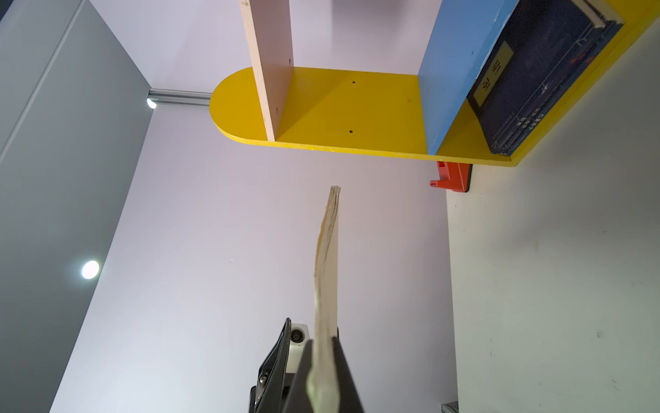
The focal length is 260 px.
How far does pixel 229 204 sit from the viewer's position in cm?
75.3

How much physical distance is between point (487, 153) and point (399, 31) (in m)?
0.369

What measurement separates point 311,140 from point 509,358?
1.458ft

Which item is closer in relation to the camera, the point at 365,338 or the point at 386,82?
the point at 386,82

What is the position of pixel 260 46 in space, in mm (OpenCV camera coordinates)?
(-86, -184, 313)

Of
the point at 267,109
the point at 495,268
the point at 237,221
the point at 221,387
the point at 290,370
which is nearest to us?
the point at 290,370

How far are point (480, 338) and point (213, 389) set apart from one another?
23.81 inches

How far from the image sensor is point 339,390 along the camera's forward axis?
0.069 m

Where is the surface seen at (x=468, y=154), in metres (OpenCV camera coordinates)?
(0.226, -0.080, 0.430)

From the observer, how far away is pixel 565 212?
0.326 m

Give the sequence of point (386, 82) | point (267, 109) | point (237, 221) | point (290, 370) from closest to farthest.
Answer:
point (290, 370) → point (267, 109) → point (386, 82) → point (237, 221)

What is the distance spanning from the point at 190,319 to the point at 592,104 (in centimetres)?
84.6

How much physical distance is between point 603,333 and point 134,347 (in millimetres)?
894

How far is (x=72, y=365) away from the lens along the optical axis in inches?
24.60

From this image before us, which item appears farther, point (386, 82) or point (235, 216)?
point (235, 216)

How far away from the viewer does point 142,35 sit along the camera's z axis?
0.688 m

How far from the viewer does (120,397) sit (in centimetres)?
60.3

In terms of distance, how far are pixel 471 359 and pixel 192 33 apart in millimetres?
963

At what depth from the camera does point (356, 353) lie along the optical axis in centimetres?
61.8

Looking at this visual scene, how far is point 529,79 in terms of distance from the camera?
1.154 ft

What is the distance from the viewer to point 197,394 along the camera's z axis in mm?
605

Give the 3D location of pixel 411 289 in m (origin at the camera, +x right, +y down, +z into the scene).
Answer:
(0.205, 0.198, 0.659)

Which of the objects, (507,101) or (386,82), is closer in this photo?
(507,101)
